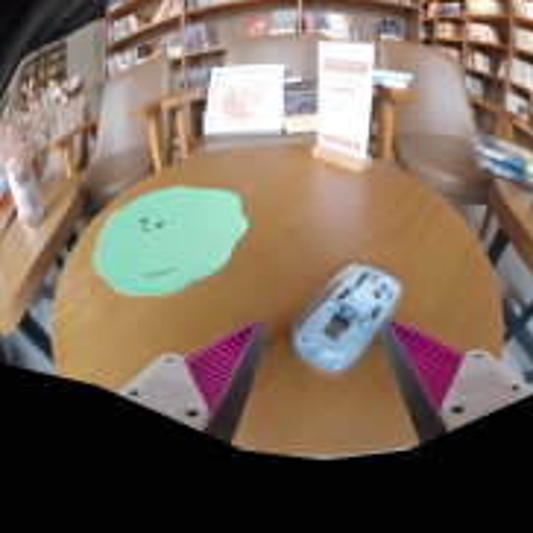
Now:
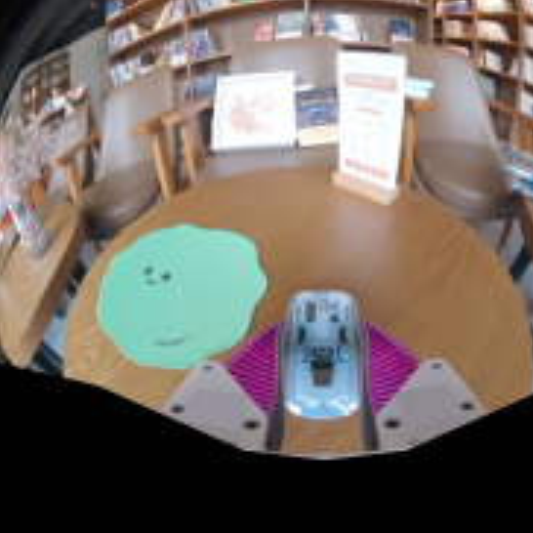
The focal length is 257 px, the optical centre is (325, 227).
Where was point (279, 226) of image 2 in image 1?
[262, 186]
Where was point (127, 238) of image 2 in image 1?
[125, 199]
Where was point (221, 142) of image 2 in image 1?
[212, 127]
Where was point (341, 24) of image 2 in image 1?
[332, 23]
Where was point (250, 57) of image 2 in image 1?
[243, 50]
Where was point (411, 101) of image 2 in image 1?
[390, 90]
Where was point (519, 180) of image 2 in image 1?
[489, 159]
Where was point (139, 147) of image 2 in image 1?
[134, 133]
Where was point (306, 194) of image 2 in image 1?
[287, 163]
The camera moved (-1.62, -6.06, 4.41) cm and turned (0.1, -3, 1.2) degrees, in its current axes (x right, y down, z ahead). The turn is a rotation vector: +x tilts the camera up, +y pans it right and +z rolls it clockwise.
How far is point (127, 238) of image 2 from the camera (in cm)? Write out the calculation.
Match in image 1: (125, 199)
Lens distortion: too large to triangulate
Estimated depth ~ 32.8 cm
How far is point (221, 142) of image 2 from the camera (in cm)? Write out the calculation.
Match in image 1: (212, 127)
Lens distortion: too large to triangulate
Estimated depth ~ 81.9 cm
